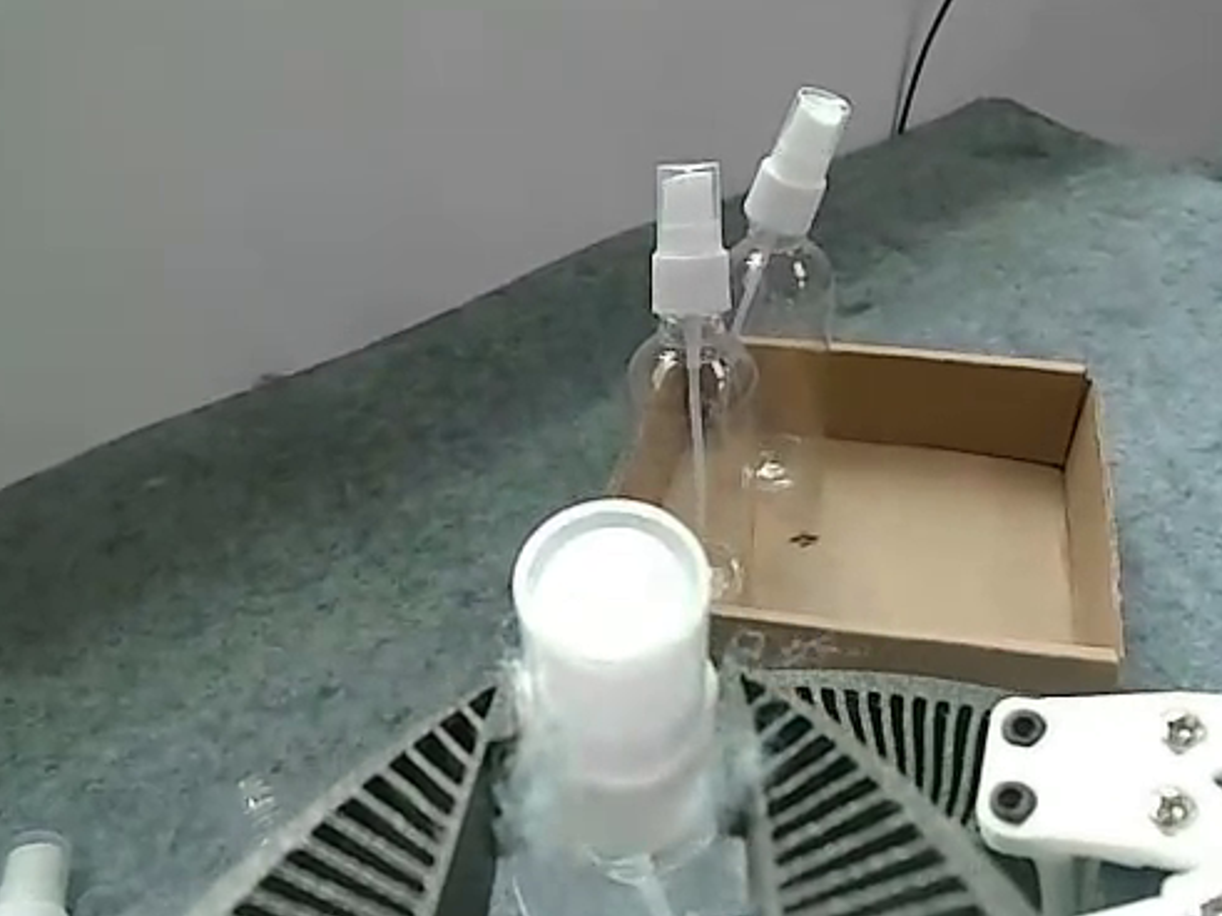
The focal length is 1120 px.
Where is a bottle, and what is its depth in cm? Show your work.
Location: (693, 372)
Edge pixels: (630, 380), (755, 380)
Size in pixels = 755 - 630 = 125 px
True size ≈ 3.8 cm
Distance = focal length * true size / size in pixels = 1120 * 3.8 / 125 = 34.0 cm
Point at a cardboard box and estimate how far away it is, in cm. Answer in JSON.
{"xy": [954, 553], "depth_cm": 39.1}
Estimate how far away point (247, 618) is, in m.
0.393
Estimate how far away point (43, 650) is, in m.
0.388
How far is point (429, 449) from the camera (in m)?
0.457
